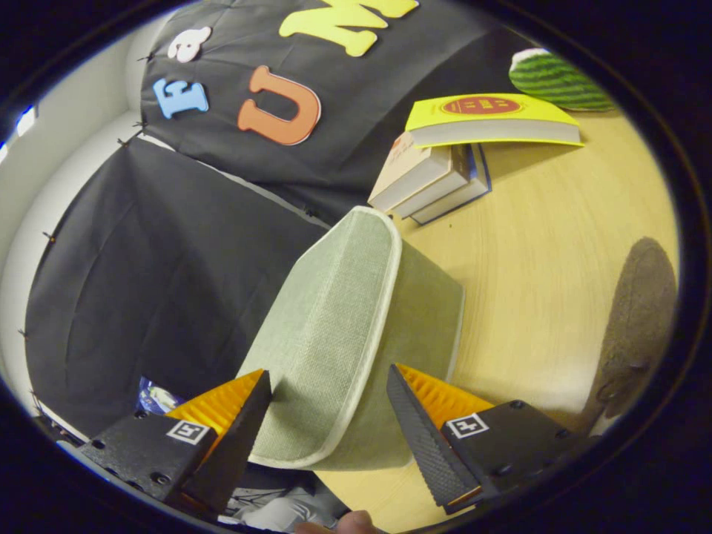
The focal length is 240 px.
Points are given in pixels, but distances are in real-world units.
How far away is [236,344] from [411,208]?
3.132 ft

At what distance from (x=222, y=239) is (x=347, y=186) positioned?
1.919 ft

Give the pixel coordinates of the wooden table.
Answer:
(547, 222)

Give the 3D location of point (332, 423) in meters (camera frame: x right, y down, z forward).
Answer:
(-0.011, 0.107, 0.116)

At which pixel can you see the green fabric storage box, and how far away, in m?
(429,311), 0.209 m

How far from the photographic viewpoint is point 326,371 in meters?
0.131

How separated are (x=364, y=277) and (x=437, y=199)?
0.928 ft

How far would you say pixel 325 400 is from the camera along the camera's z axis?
123mm

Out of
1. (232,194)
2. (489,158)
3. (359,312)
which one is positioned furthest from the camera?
(232,194)

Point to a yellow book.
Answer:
(488,119)

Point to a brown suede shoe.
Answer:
[640, 319]

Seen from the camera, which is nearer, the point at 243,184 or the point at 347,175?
the point at 347,175

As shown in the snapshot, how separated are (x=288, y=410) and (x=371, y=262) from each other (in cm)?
12.6

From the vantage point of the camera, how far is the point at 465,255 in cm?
31.2

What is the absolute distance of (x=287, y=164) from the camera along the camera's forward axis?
83.6 cm

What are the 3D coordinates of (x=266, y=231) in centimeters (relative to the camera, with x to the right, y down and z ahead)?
(-37.8, -18.0, 98.0)

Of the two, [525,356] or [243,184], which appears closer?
[525,356]

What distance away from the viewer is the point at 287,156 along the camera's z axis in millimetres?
809

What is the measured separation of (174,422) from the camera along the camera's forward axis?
0.178 feet

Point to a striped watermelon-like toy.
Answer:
[555,78]

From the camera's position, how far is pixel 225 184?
0.932 m

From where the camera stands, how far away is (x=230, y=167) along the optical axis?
0.912 metres
